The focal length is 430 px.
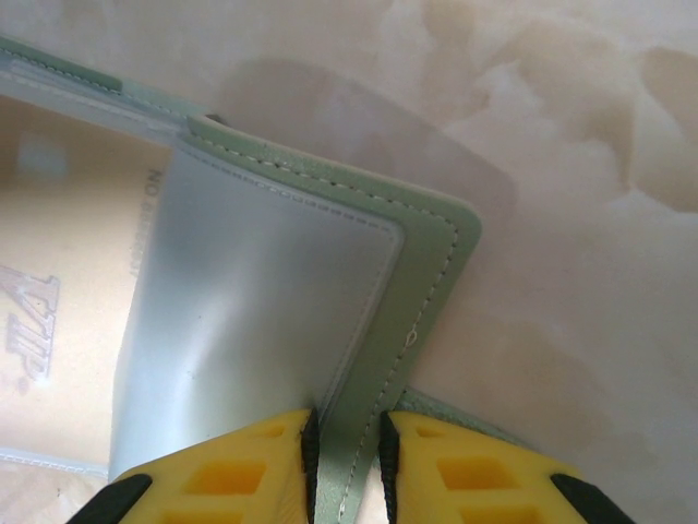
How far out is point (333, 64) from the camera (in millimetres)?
83

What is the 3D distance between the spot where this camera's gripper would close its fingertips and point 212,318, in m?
0.04

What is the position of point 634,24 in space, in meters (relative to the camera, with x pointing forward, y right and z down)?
(0.064, 0.043, -0.037)

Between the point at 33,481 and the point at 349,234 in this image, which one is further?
the point at 33,481

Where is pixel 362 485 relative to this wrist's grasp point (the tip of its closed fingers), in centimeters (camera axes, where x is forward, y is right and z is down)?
(0.2, 0.2, 1.3)

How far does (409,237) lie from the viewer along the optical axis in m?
0.08

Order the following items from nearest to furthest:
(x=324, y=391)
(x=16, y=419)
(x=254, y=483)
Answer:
1. (x=254, y=483)
2. (x=324, y=391)
3. (x=16, y=419)

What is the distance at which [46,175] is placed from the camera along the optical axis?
0.350 ft

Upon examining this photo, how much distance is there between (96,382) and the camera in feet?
0.41

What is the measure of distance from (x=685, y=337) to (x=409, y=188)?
0.171 ft

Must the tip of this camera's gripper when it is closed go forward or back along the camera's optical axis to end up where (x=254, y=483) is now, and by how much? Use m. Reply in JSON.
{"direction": "back", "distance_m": 0.024}

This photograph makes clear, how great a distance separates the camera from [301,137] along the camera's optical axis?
8.8cm

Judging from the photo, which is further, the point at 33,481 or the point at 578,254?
the point at 33,481

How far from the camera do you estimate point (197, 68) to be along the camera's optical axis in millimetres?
95

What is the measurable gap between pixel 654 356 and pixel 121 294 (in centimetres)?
11.9

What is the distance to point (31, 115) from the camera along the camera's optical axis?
103mm

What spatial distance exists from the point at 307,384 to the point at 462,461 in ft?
0.12

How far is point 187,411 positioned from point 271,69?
0.08m

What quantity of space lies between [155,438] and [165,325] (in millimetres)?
32

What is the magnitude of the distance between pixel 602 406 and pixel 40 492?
0.18m

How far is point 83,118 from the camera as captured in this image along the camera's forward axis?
0.10 metres

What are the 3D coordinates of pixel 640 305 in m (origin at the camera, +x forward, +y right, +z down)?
(0.071, 0.049, 0.006)

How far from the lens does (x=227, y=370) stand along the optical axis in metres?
0.10

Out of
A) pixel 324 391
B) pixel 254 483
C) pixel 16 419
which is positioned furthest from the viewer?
pixel 16 419

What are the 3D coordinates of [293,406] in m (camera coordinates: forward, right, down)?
(0.094, -0.012, 0.031)

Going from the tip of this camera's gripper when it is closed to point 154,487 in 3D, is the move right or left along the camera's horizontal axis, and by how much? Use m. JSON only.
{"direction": "left", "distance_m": 0.029}
